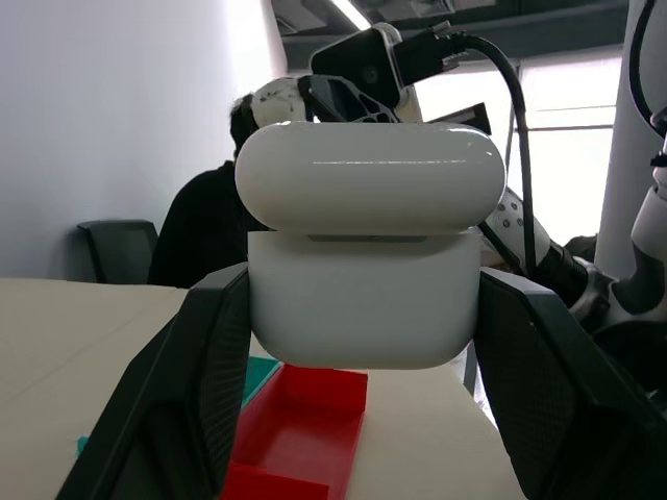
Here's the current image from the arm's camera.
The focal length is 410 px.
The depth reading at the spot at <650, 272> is 11.9 in.
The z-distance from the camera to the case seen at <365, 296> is 3.4 in.
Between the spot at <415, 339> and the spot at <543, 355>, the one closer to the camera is the spot at <543, 355>.
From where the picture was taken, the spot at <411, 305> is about 3.4 in away.
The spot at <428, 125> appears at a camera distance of 3.1 in.
